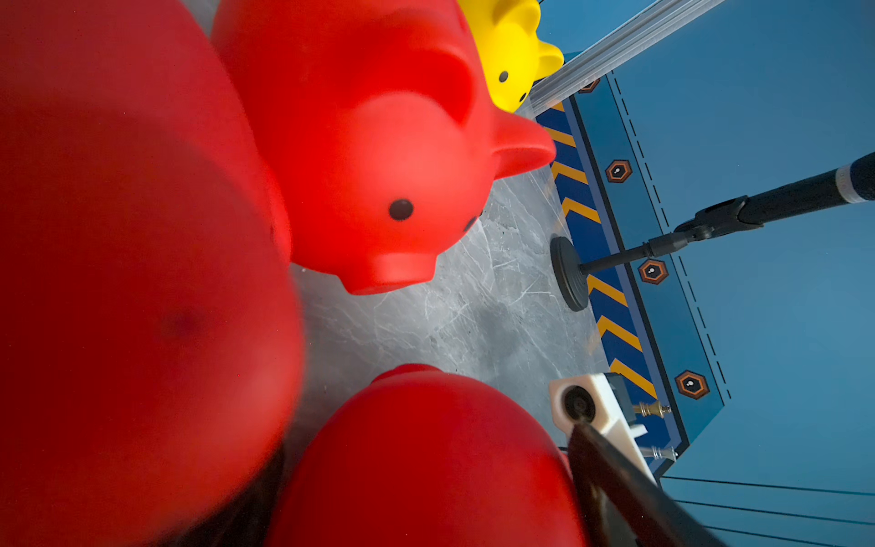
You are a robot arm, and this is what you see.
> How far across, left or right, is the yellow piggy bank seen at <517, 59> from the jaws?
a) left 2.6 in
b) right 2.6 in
b
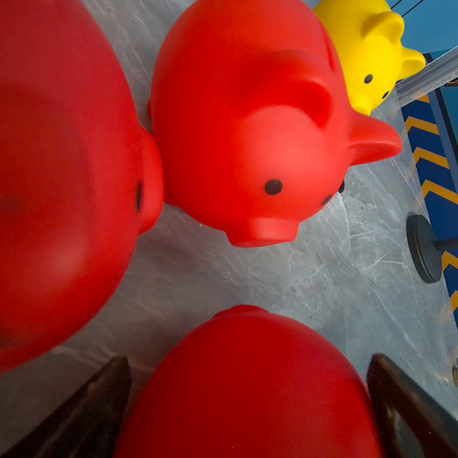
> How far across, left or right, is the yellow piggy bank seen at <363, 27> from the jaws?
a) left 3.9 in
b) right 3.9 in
b
